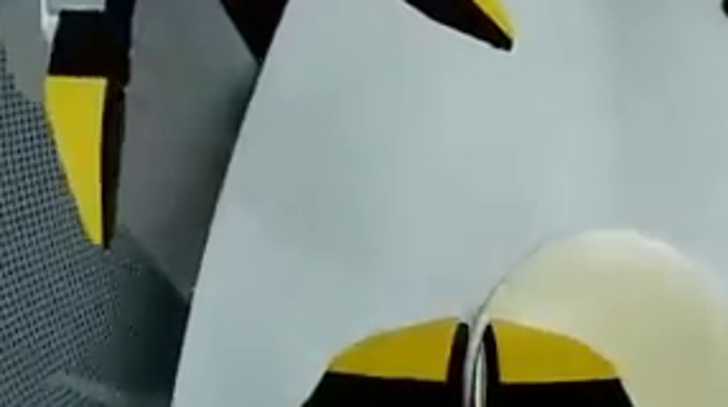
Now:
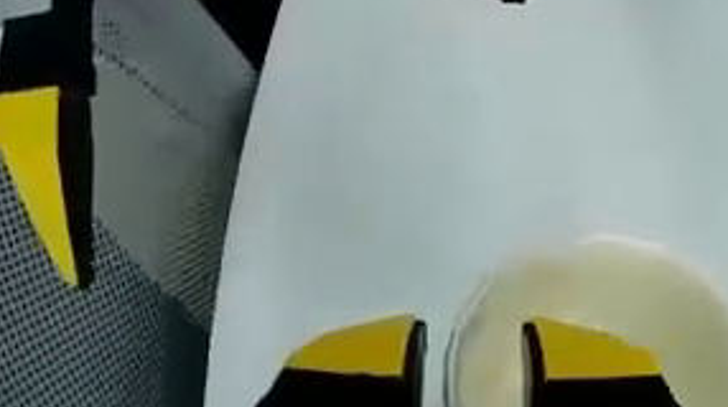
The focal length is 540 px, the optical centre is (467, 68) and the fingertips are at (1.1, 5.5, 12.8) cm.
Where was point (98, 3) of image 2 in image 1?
[137, 2]
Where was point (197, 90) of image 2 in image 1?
[200, 73]
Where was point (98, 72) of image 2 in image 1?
[131, 63]
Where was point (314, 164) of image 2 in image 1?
[302, 158]
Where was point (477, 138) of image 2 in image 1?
[452, 158]
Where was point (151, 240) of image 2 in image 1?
[146, 209]
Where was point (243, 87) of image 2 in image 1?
[244, 76]
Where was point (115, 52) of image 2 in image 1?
[140, 41]
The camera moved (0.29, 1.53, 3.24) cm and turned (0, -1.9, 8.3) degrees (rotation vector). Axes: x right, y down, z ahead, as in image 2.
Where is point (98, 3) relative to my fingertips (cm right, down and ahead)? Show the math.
Match in image 1: (137, 2)
Lens distortion: too large to triangulate
Estimated depth ~ 21.0 cm
Right of the camera ~ -17.4 cm
Down from the camera ~ -3.1 cm
From the fingertips = (right, down, depth) - fingertips = (-17.4, -3.1, 21.0) - (1.1, 5.5, 12.8) = (-18.5, -8.6, 8.2) cm
Would closing now pinch that exact spot? no
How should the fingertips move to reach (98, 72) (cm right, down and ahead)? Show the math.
Match in image 1: (131, 63)
Lens distortion: too large to triangulate
Estimated depth ~ 20.8 cm
Right of the camera ~ -17.2 cm
Down from the camera ~ 0.2 cm
From the fingertips = (right, down, depth) - fingertips = (-17.2, 0.2, 20.8) - (1.1, 5.5, 12.8) = (-18.3, -5.3, 8.0) cm
Would closing now pinch that exact spot? no
